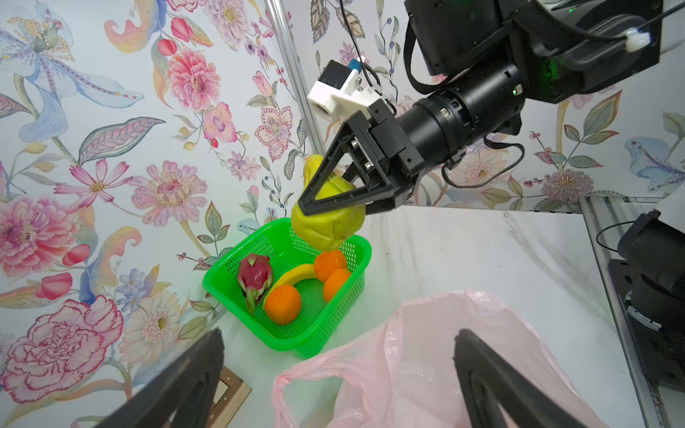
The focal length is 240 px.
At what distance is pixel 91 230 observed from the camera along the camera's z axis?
44.5 cm

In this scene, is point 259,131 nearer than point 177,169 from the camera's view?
No

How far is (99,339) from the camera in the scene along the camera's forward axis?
0.46 m

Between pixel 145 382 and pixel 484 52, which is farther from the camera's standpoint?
pixel 145 382

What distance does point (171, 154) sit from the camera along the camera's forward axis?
1.784 feet

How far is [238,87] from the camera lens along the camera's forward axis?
2.177ft

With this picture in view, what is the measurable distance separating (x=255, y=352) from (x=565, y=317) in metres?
0.54

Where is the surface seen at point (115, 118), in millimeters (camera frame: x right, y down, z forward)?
(-432, -162, 465)

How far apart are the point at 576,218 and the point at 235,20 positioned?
3.084 ft

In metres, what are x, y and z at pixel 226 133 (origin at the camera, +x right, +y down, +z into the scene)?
(-0.301, -0.186, 0.646)

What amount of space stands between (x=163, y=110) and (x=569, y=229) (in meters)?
0.90

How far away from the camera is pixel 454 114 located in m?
0.20

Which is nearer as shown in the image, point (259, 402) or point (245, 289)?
point (259, 402)

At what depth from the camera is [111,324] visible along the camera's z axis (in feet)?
1.54

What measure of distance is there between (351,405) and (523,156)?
640 millimetres

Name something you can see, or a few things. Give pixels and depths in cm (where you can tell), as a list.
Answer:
- lumpy yellow-green pear-like fruit [328,222]: 20.7 cm
- green perforated plastic basket [222,288]
- curved banana [296,274]: 58.8 cm
- magenta dragon fruit [254,276]: 56.5 cm

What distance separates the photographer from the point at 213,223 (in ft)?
2.07

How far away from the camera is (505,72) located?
192 millimetres
